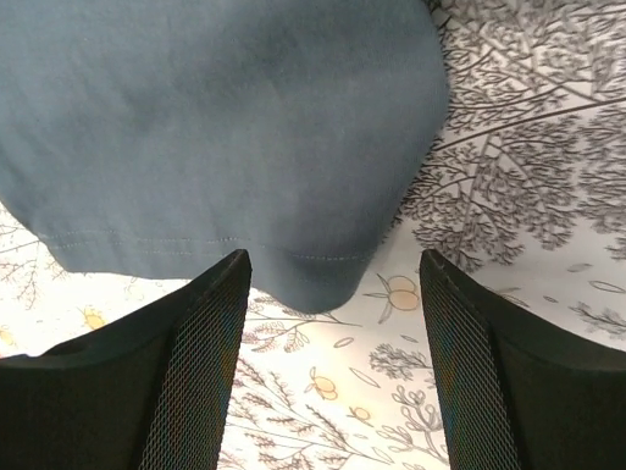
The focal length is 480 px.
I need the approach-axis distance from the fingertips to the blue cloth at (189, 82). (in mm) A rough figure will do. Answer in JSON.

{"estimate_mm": 39}

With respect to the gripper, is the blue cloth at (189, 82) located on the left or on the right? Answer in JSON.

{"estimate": "left"}

